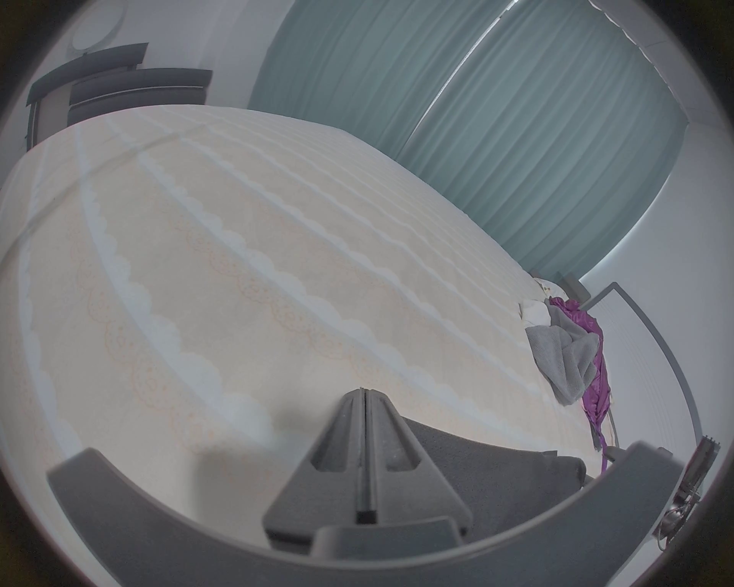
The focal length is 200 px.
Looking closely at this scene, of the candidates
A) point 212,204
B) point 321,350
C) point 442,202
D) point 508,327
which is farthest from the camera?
point 442,202

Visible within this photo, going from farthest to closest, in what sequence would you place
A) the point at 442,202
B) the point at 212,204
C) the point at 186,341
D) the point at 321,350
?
1. the point at 442,202
2. the point at 212,204
3. the point at 321,350
4. the point at 186,341

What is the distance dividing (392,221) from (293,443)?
0.294 metres

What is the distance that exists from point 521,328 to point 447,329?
0.241 metres

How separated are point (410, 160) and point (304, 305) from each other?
1.482 meters

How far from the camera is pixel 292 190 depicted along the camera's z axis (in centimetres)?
20.9

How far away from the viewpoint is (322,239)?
0.177 metres

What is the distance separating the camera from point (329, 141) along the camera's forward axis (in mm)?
527

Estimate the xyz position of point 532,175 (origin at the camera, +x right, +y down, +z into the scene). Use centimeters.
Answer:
(110.8, -78.5, 94.7)

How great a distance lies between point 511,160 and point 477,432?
1.552m

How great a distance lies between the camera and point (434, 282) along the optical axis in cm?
23.2

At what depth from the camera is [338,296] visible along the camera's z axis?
0.144 metres

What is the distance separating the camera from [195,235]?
0.361ft

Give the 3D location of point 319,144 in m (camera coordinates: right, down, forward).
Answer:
(-0.123, -0.396, 0.441)

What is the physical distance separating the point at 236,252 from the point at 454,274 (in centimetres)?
28.0

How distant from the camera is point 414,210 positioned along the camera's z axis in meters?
0.407

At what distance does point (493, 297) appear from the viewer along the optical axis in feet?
1.068

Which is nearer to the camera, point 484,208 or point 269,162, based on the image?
point 269,162

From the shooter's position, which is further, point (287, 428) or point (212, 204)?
point (212, 204)

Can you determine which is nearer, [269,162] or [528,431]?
[528,431]

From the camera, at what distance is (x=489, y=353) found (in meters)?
0.201

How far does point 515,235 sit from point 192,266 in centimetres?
169.9

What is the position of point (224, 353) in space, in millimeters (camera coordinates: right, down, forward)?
(-69, 29, 82)
